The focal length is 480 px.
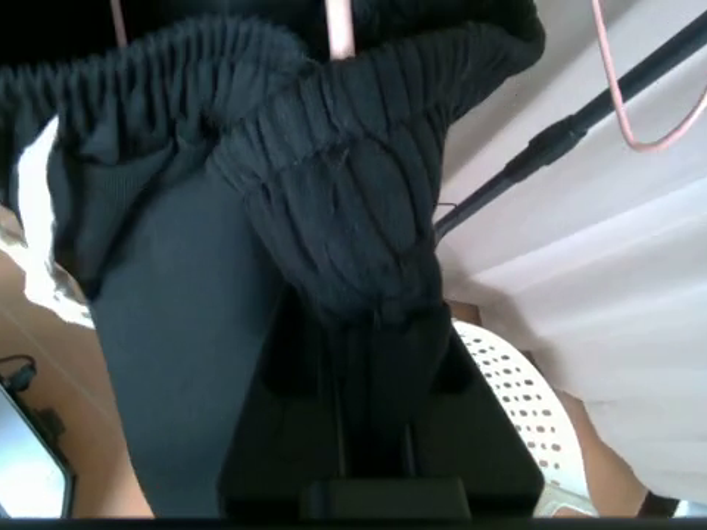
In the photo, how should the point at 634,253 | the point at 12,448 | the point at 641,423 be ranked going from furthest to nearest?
the point at 641,423, the point at 634,253, the point at 12,448

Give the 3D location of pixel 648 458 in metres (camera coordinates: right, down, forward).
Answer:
(0.778, 0.513, 1.306)

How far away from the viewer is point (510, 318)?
1.230 m

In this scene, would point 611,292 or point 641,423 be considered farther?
point 641,423

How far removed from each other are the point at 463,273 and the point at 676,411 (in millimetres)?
541

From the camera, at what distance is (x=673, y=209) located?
74.5 centimetres

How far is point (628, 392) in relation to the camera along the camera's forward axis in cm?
114.0

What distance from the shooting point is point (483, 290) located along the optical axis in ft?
3.976

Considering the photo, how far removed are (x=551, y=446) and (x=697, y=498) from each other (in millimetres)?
569

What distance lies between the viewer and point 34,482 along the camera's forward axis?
0.699 m

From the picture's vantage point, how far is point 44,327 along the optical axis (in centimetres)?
98.3

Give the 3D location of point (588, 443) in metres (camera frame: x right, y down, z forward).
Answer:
(0.660, 0.506, 1.384)

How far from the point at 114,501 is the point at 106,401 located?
206 millimetres

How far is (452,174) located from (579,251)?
0.277m

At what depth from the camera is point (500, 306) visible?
4.065 feet

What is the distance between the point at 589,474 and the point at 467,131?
1.044 m

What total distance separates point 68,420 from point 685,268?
3.916 ft

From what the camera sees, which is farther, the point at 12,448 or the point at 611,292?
the point at 611,292

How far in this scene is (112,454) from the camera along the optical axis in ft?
3.158

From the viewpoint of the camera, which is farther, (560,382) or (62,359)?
(560,382)

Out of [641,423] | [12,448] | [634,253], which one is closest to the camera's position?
[12,448]

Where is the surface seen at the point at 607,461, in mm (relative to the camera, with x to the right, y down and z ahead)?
(711, 554, 1381)

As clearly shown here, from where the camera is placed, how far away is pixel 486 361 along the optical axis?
42.44 inches
